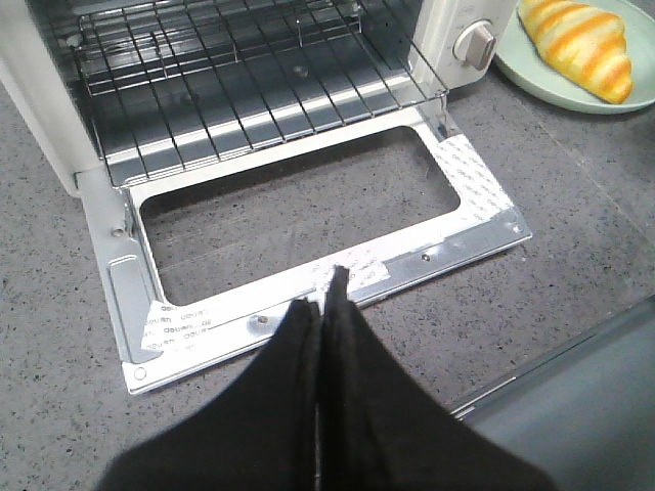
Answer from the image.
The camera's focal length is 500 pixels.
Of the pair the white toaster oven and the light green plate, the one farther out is the light green plate.
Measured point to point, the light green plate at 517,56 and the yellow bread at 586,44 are 6.4 cm apart.
